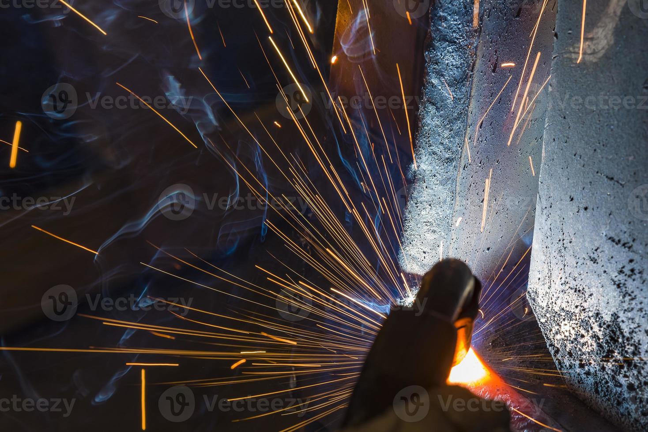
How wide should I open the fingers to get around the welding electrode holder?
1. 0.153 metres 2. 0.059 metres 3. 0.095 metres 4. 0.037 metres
4.

